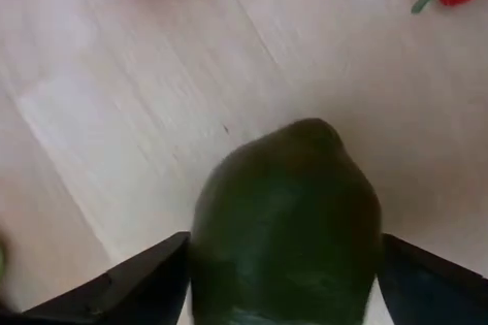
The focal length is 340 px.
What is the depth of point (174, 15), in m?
0.119
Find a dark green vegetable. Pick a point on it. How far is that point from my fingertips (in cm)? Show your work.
Where the fingertips would meet: at (286, 244), depth ≈ 11.0 cm
Dark green vegetable: at (286, 248), depth ≈ 7.6 cm
Ahead = object depth - fingertip depth = 7.6 - 11.0 = -3.4 cm
Right of the fingertips ≈ -0.3 cm
Down from the fingertips ≈ -0.5 cm
Distance = √(ahead² + right² + down²) = √((-3.4)² + (-0.3)² + (-0.5)²) = 3.4 cm
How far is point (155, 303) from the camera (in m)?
0.076
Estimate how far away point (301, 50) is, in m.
0.113
